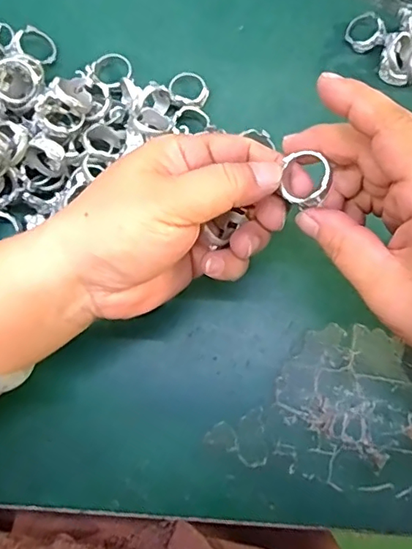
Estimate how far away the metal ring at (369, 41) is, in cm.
34.7
